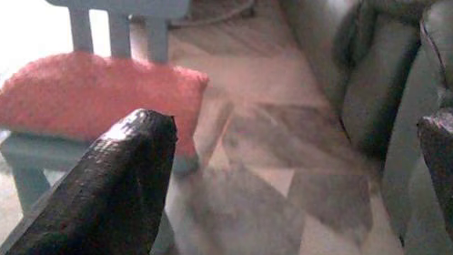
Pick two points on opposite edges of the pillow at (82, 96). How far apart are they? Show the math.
Physical size ≈ 38.4 cm
Opposite edges: (4, 85), (198, 113)
Apparent size = √((198 - 4)² + (113 - 85)²) = 196 px
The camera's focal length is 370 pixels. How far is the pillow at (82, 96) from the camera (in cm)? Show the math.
Depth = focal length · physical size / apparent size = 370 · 38.4 / 196 = 72.5 cm
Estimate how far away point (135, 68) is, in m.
0.78
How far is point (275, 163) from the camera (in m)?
1.07
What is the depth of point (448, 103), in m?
0.61
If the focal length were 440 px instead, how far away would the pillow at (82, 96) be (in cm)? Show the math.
Depth = focal length · physical size / apparent size = 440 · 38.4 / 196 = 86.2 cm
